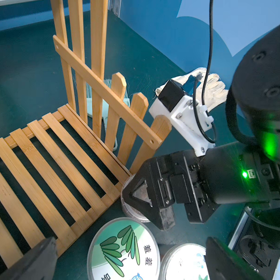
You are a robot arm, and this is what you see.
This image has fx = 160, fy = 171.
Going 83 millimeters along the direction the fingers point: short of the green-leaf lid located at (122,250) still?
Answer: Nope.
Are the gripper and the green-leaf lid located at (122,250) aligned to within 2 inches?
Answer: Nope.
